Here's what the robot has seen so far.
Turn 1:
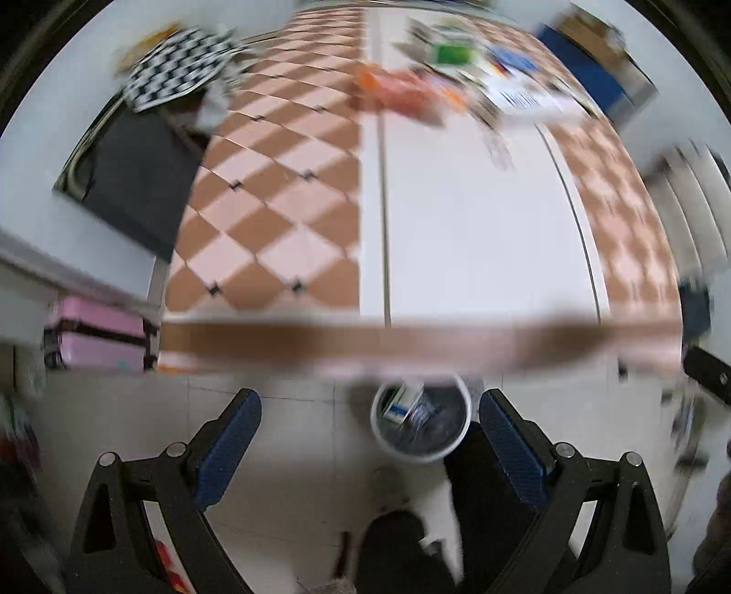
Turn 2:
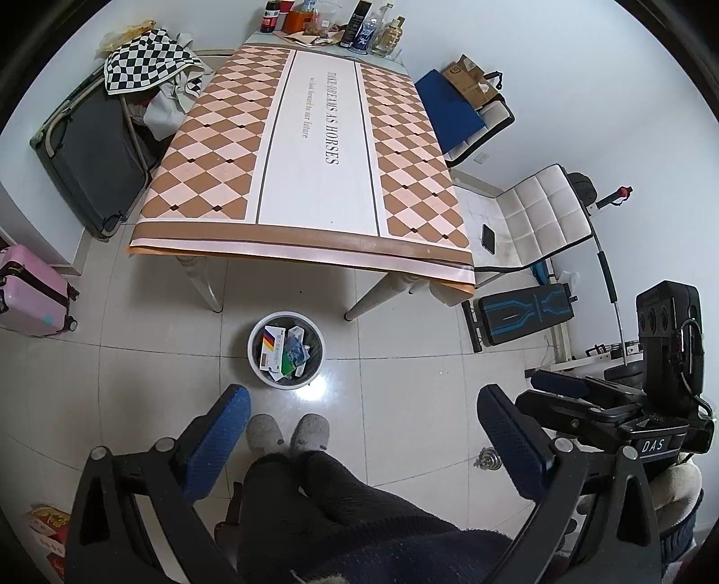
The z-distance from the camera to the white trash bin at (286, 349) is 83.9 centimeters.
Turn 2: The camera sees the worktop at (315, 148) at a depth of 50.9 centimeters.
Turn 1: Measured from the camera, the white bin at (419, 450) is 67.8 centimeters away.
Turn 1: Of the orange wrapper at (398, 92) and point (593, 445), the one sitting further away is point (593, 445).
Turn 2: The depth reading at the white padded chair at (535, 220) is 112.9 centimeters.
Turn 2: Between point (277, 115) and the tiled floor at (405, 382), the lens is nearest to point (277, 115).
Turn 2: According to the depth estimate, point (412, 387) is 122.8 centimeters from the camera.
